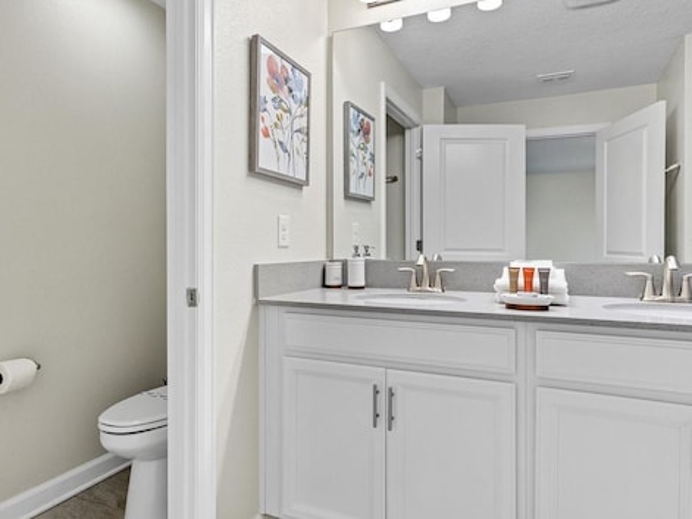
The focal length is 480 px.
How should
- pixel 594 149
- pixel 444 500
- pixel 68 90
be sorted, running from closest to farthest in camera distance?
pixel 444 500
pixel 594 149
pixel 68 90

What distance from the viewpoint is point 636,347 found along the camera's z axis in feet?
3.78

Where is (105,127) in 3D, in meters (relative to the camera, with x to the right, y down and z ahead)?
(-1.12, -0.61, 2.23)

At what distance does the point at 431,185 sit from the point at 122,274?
1.52m

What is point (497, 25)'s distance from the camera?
1.83m

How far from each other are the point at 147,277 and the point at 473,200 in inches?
65.3

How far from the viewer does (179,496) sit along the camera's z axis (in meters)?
1.41

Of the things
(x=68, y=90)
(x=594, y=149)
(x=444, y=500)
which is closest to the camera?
(x=444, y=500)

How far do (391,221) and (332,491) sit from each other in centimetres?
107

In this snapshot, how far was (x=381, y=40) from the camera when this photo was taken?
2027mm

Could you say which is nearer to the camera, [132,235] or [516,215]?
[516,215]

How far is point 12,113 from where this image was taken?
1867 mm

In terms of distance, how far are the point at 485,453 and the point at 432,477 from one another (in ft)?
0.59

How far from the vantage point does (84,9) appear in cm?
213

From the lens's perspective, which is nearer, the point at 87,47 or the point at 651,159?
the point at 651,159

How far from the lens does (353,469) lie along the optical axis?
151cm

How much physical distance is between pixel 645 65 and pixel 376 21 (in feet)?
3.39

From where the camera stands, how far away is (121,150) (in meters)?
2.31

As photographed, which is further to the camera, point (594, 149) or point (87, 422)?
point (87, 422)

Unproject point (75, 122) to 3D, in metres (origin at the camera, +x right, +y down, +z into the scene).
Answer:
(-1.18, -0.60, 2.10)

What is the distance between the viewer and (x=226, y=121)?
1499 millimetres

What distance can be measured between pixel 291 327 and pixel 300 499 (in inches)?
22.4

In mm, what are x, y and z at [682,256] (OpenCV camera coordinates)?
(1112, -10, 1563)
